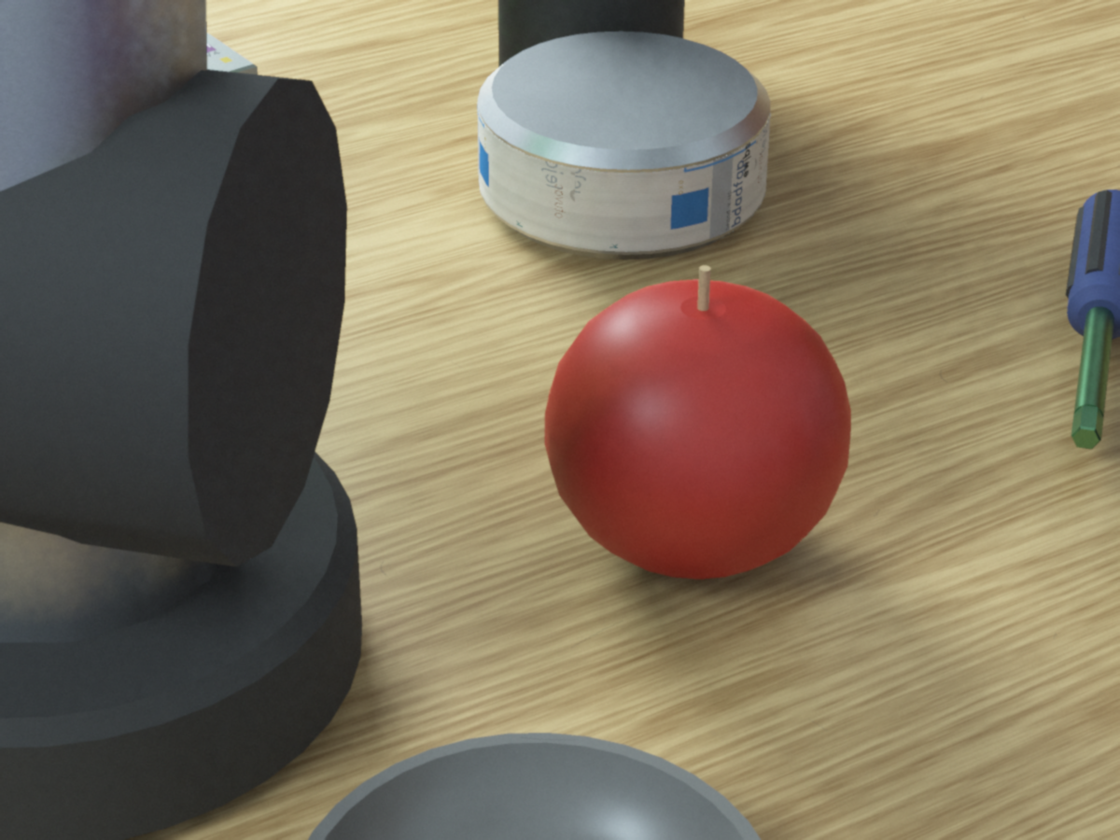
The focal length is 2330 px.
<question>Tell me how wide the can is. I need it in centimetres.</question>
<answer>8.3</answer>
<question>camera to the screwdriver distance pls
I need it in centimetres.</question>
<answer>61.9</answer>
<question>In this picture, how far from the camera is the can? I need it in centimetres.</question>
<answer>64.6</answer>
